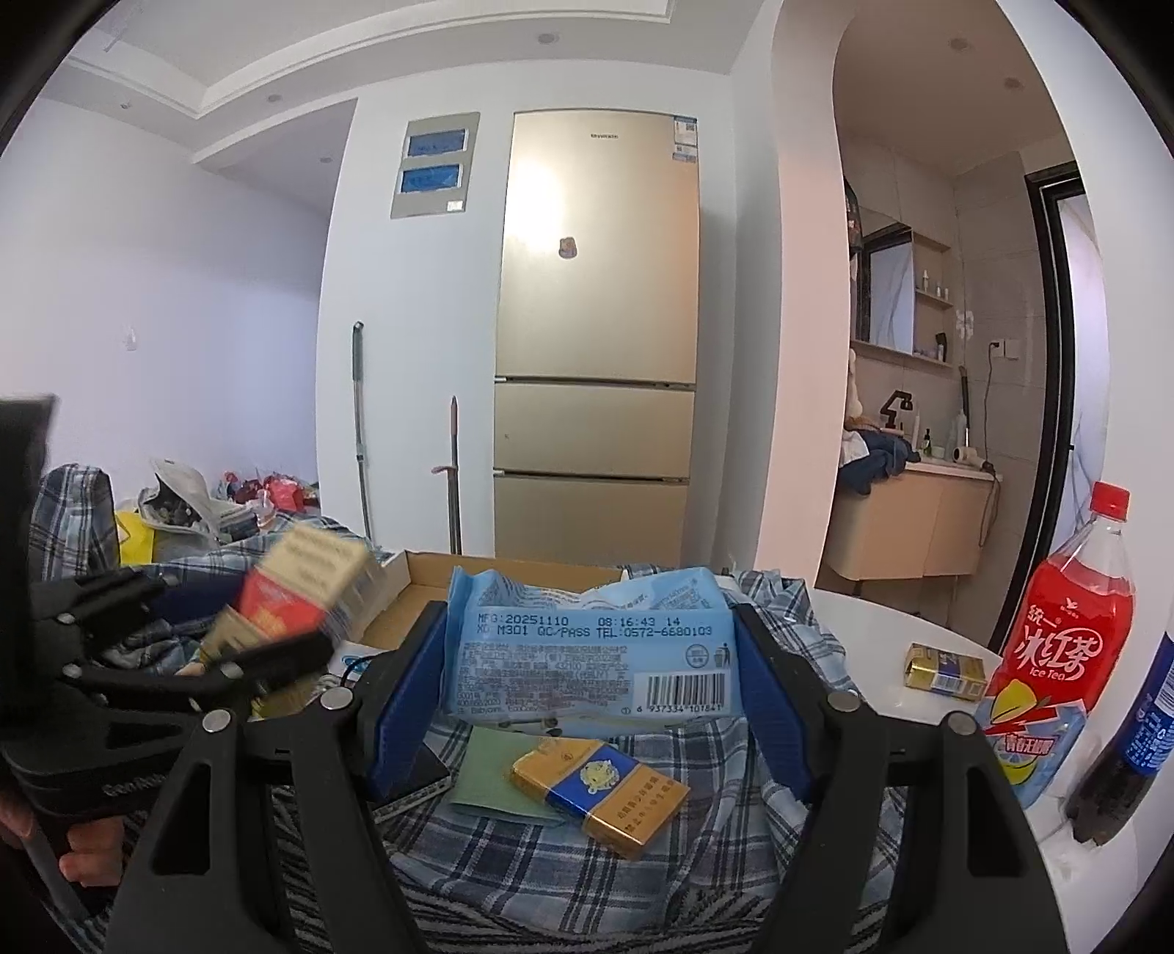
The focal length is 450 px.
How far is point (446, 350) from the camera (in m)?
1.601
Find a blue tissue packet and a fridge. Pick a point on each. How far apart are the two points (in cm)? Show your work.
Blue tissue packet: at (625, 657), depth ≈ 9.5 cm
Fridge: at (596, 306), depth ≈ 107.4 cm
Offset in the image plane ≈ 50.1 cm
Depth offset = 107.4 − 9.5 = 97.9 cm
Straight-line distance = √(offset in the image plane² + depth offset²) = √(50.1² + 97.9²) = 110.0 cm
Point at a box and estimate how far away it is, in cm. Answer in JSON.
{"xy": [621, 800], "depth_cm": 19.2}
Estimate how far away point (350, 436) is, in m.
1.685
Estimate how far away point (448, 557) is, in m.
0.454
